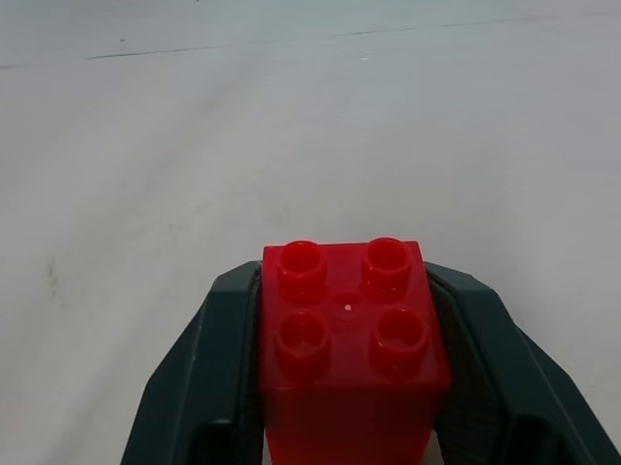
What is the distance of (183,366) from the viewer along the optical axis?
63 millimetres

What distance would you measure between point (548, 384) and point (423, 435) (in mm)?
27

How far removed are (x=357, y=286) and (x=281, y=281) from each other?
0.042 ft

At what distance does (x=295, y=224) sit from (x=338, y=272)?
0.082 m

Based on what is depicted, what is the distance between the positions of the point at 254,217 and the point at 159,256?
0.036 meters

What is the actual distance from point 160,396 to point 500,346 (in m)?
0.045

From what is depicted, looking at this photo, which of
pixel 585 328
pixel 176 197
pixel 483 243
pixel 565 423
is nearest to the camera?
pixel 565 423

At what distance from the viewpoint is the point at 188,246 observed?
0.160m

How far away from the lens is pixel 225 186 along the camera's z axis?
0.599 feet

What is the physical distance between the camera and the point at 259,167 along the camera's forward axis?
19.0 cm

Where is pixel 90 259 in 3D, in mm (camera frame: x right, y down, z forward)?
(-76, 9, 159)

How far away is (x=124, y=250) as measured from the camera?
16.1 centimetres

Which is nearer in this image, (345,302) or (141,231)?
(345,302)

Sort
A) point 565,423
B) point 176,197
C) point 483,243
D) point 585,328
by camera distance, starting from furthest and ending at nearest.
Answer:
point 176,197 → point 483,243 → point 585,328 → point 565,423

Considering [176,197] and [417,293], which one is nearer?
[417,293]

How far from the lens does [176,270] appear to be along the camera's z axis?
0.501ft

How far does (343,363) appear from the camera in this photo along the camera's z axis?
7.1cm

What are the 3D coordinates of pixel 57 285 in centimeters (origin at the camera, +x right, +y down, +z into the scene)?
(-8.3, 1.7, 15.1)

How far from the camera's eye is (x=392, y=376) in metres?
0.069

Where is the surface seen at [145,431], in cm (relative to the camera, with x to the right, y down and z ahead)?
(-2.0, 2.4, 5.7)

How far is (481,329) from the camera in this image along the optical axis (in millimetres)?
67

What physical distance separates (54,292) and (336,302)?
112 mm

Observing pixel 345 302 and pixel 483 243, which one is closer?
pixel 345 302
